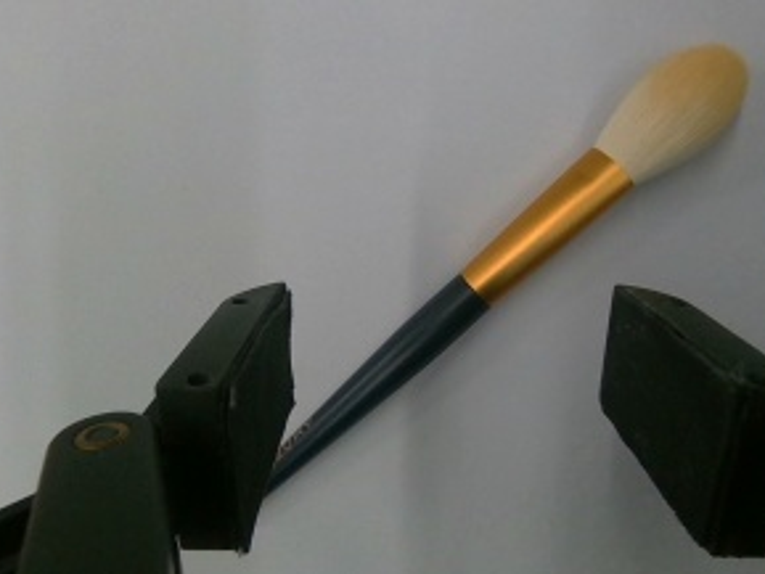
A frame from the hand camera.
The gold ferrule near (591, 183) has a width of 0.013m.
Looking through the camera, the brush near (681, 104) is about 0.131m away.
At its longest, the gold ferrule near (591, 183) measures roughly 0.046m.
